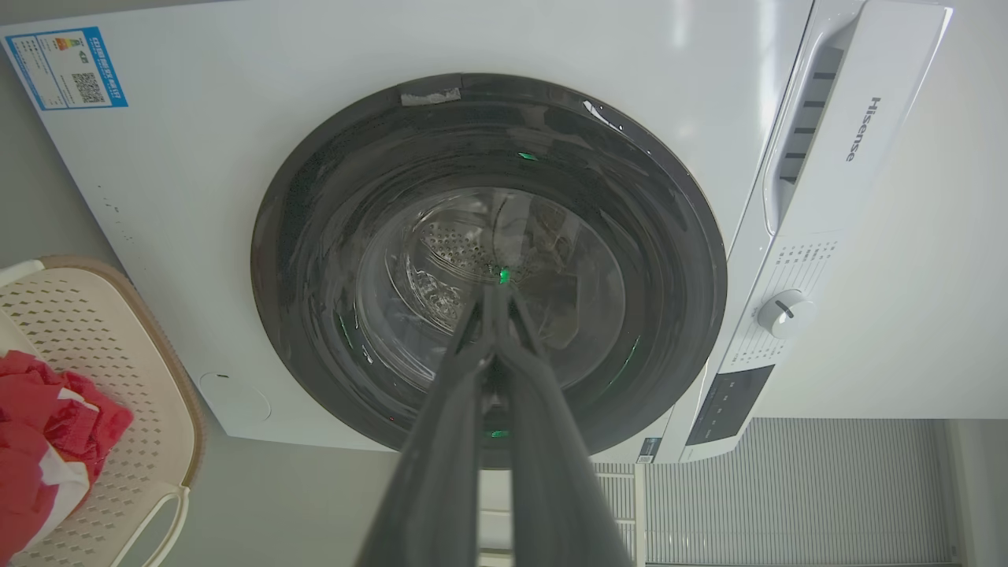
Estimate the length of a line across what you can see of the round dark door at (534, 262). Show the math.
Physical span: about 47.7 cm
Edge pixels: (250, 258), (725, 266)
Span in the image = sqrt((725 - 250)^2 + (266 - 258)^2) = 475 px
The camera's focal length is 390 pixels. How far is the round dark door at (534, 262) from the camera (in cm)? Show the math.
Distance from the camera = focal length * physical span / span in the image = 390 * 47.7 / 475 = 39.2 cm
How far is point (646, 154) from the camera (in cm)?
32.2
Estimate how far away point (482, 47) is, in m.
0.307
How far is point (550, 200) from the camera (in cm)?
37.3
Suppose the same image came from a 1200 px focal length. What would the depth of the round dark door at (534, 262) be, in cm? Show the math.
Distance from the camera = focal length * physical span / span in the image = 1200 * 47.7 / 475 = 120.5 cm
